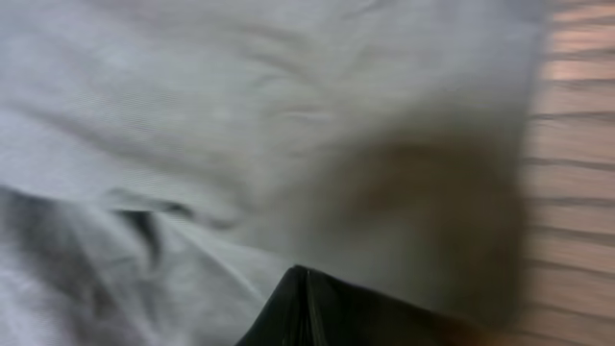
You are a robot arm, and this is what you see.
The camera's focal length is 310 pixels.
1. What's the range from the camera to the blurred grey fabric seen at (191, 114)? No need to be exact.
12 centimetres
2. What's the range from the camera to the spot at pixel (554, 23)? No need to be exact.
8 centimetres
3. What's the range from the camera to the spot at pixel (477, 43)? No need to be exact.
9 centimetres
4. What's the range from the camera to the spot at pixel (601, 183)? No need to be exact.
8 centimetres
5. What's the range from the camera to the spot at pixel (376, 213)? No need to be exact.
10 centimetres
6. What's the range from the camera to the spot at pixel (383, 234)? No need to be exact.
9 centimetres
